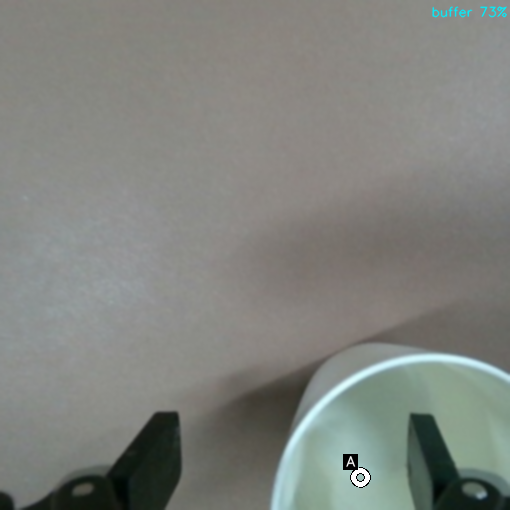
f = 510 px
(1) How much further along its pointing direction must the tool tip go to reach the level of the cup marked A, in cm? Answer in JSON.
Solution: {"value_cm": 3.6}
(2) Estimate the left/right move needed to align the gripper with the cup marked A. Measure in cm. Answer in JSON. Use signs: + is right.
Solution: {"right_cm": 2.5}
